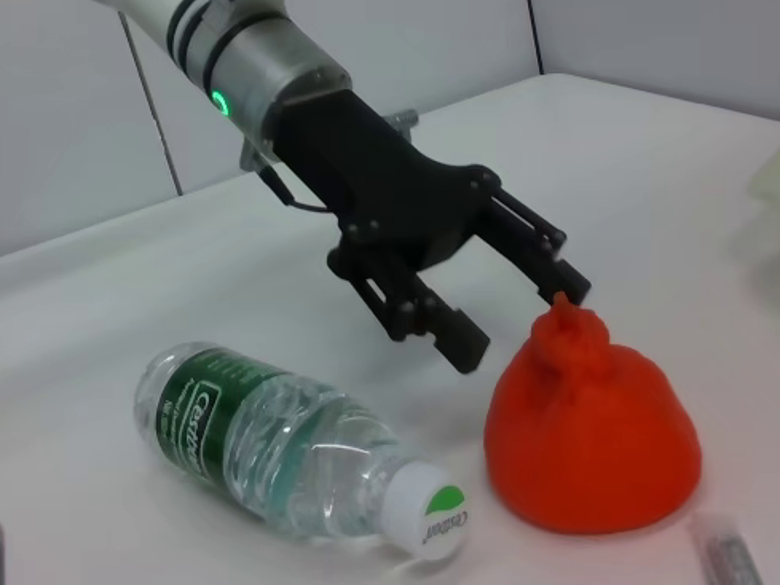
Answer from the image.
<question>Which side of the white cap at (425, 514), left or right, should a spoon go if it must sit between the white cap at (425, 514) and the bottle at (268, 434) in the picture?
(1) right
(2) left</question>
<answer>(2)</answer>
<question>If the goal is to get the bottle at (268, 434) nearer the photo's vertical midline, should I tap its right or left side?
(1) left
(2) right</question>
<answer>(1)</answer>
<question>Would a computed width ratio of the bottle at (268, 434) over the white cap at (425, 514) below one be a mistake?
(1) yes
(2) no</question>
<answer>(1)</answer>
